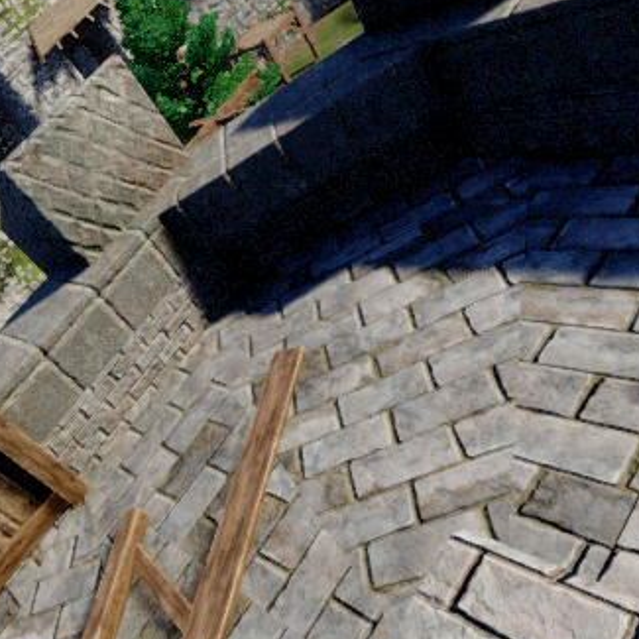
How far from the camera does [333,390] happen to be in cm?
412

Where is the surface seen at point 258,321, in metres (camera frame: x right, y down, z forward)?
(-0.51, 0.03, 5.10)

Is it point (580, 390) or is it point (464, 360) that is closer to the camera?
point (580, 390)

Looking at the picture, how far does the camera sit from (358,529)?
129 inches

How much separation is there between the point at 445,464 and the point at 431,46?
9.19ft

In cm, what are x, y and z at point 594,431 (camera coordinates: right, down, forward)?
(124, 53, 313)

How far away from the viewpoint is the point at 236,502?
3733mm

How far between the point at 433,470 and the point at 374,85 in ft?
8.92

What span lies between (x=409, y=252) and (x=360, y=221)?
0.77 m

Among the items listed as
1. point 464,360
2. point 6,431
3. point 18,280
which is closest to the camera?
point 464,360

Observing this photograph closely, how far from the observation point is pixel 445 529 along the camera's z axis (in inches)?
121

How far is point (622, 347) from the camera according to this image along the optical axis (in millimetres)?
3391

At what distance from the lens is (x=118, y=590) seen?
3.61 meters

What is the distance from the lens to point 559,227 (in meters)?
4.27

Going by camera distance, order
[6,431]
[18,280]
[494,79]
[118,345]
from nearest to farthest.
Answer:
[6,431] → [494,79] → [118,345] → [18,280]

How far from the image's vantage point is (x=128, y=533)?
3841 mm

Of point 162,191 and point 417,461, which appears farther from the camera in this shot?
point 162,191

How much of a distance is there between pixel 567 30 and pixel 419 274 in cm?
158

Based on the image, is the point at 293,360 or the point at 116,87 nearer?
the point at 293,360

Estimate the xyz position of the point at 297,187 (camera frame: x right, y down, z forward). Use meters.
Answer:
(-0.20, -0.99, 4.99)

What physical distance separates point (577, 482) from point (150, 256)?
339cm

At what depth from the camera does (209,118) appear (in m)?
17.0

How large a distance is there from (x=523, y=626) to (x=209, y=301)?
13.6 ft
